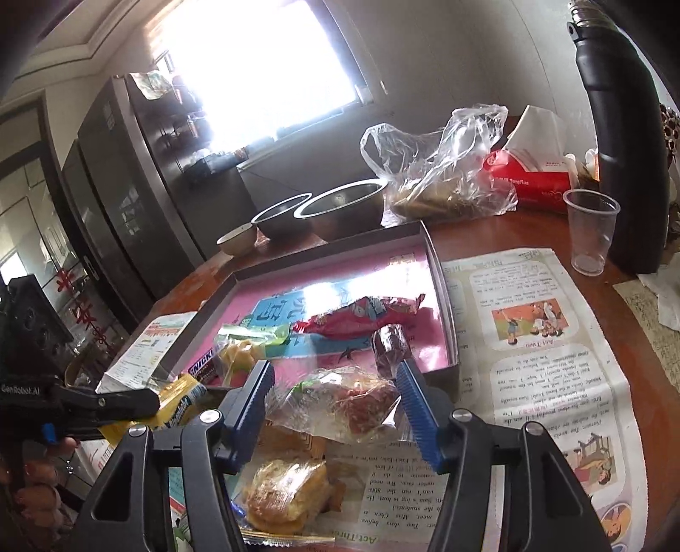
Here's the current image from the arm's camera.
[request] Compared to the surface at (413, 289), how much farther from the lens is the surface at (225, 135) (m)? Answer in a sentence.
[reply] Taking the surface at (413, 289) as the reference, the surface at (225, 135) is farther away by 0.864m.
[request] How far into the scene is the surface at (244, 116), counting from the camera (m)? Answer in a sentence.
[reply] The photo places the surface at (244, 116) at a depth of 1.205m.
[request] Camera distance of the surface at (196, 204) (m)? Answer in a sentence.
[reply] The estimated depth of the surface at (196, 204) from the camera is 1.015m.
